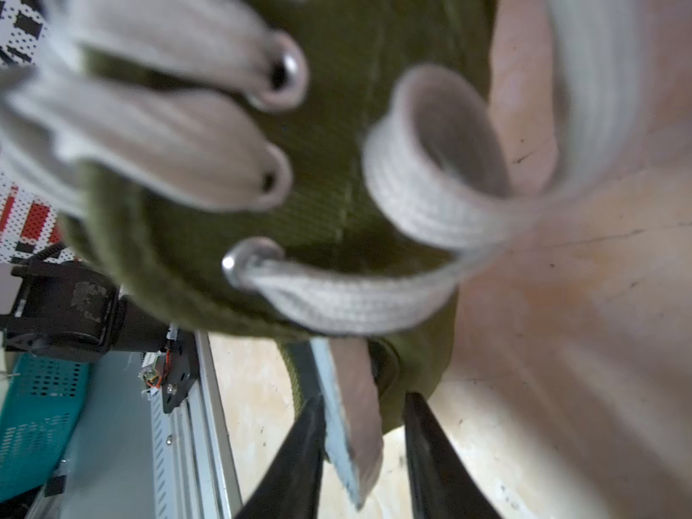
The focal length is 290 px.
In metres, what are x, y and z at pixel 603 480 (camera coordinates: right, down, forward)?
(0.096, 0.077, 0.105)

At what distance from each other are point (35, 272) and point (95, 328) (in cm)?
7.0

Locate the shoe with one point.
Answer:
(330, 188)

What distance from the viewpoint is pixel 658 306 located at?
0.346ft

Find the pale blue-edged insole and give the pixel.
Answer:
[348,422]

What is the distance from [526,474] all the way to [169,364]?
0.376 meters

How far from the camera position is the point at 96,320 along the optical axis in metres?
0.320

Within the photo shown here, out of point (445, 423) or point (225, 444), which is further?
point (225, 444)

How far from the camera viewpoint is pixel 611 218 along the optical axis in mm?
121

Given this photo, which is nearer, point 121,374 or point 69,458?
point 121,374

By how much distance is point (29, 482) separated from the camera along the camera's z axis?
601 millimetres

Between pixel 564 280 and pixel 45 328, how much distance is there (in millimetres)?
412

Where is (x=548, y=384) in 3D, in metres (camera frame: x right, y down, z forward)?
(0.088, 0.051, 0.123)

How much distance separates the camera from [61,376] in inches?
23.68

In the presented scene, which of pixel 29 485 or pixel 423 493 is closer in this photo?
pixel 423 493

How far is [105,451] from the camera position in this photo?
0.478 m

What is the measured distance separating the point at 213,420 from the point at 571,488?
285mm

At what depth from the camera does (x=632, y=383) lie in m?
0.105

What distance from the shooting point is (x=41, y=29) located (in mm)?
492
